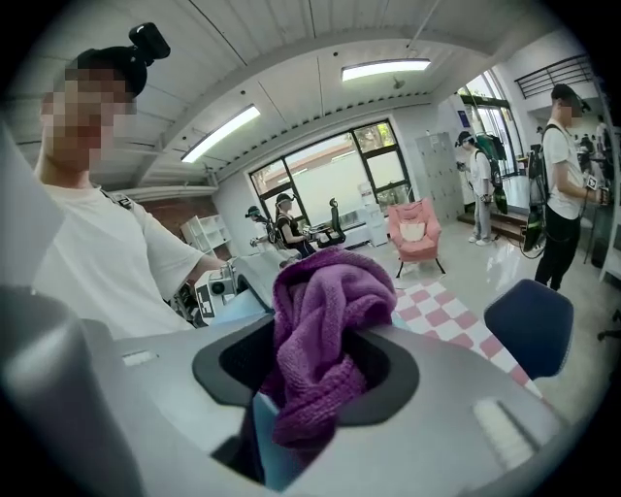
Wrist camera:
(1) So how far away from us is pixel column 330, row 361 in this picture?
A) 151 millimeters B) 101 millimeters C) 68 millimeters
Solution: C)
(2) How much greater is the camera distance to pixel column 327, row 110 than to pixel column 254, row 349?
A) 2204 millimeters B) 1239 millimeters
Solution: A)
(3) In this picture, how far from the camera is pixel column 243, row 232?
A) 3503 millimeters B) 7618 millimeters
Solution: A)
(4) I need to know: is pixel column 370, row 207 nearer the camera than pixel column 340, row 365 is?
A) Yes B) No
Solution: B)
